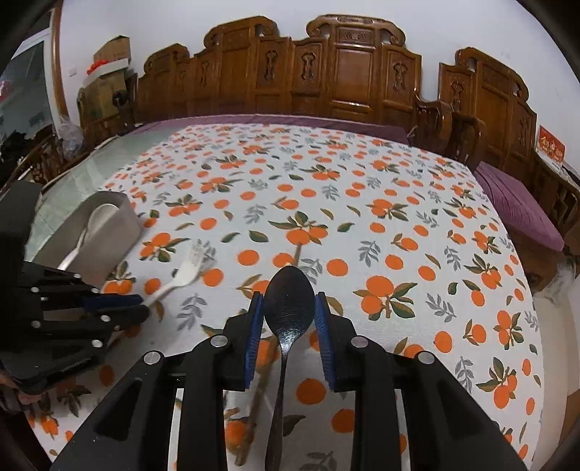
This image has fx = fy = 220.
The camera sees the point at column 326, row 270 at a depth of 207 millimetres.
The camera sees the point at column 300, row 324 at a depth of 105 millimetres.
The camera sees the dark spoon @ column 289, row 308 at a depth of 110 millimetres.
